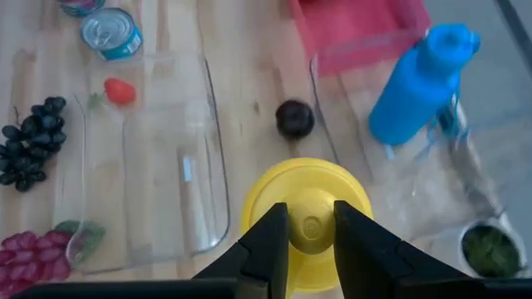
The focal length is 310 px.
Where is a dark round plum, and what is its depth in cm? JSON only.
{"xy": [295, 120], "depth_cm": 42.1}
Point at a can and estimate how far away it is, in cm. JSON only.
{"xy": [112, 36], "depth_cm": 47.8}
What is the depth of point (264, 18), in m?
0.539
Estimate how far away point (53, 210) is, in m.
0.425
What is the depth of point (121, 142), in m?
0.459
